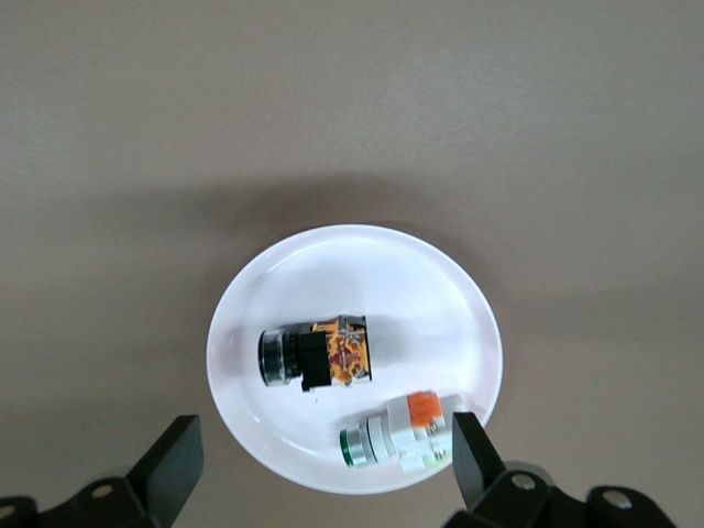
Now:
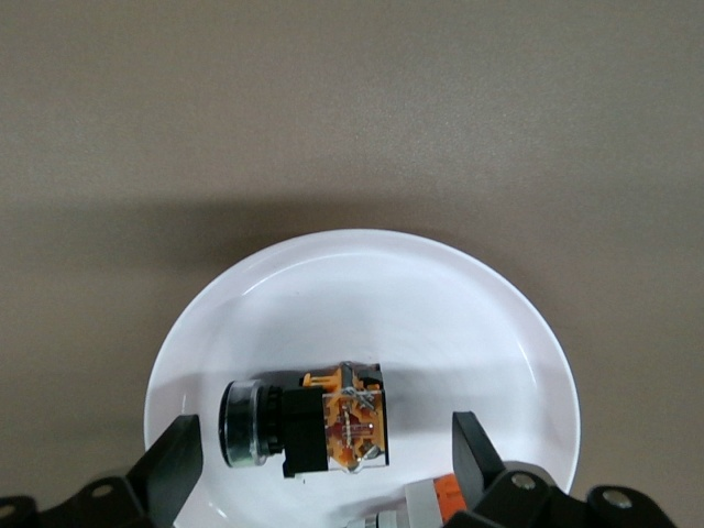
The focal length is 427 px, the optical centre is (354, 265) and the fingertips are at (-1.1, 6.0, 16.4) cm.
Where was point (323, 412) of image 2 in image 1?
[326, 347]
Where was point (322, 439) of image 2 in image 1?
[327, 364]
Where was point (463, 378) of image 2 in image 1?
[424, 325]
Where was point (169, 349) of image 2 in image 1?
[220, 311]
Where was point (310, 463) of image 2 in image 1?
[319, 381]
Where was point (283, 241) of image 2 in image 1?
[296, 234]
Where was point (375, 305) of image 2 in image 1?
[360, 274]
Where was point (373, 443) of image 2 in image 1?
[361, 367]
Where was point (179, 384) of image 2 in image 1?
[228, 334]
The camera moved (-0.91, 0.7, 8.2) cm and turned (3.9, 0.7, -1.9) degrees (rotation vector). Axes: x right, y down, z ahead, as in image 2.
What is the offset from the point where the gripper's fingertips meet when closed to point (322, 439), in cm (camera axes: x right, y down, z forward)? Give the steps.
Match in image 1: (327, 364)
Lens distortion: small
With the camera's turn undone = (327, 364) rotated by (-3.9, -0.7, 1.9) degrees = (317, 394)
Disparity in y = 394 - 439 = -45 px
Pixels from centre = 394 - 265 = 129 px
Depth = (focal length × move down - pixels from centre × move ahead) / disparity = (427 × 0.7 - 129 × 8.2) / (-45) = (298.9 - 1057.8) / (-45) = -758.9 / (-45) = 16.9 cm
Right of the camera = (x - centre x) × depth / focal length = (322 - 354) × 16.9 / 427 = -1.3 cm
Down from the camera = (y - centre y) × depth / focal length = (439 - 265) × 16.9 / 427 = 6.9 cm
From the fingertips = (right, down, depth) - fingertips = (-1.3, 6.9, 16.9) - (-1.1, 6.0, 16.4) = (-0.2, 0.9, 0.5) cm
Between the fingers? yes
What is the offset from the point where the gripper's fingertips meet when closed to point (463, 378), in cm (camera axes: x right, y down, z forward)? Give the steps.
Match in image 1: (424, 325)
Lens distortion: small
With the camera's turn undone = (424, 325) rotated by (-3.9, -0.7, 1.9) degrees = (417, 357)
Disparity in x = 417 - 463 = -46 px
Pixels from centre = 417 - 354 = 63 px
Depth = (focal length × move right - pixels from centre × move ahead) / disparity = (427 × (-0.91) - 63 × 8.2) / (-46) = (-388.57 - 516.6) / (-46) = -905.17 / (-46) = 19.7 cm
Right of the camera = (x - centre x) × depth / focal length = (463 - 354) × 19.7 / 427 = 5.0 cm
Down from the camera = (y - centre y) × depth / focal length = (378 - 265) × 19.7 / 427 = 5.2 cm
From the fingertips = (right, down, depth) - fingertips = (5.0, 5.2, 19.7) - (-1.1, 6.0, 16.4) = (6.1, -0.8, 3.3) cm
Between the fingers? no
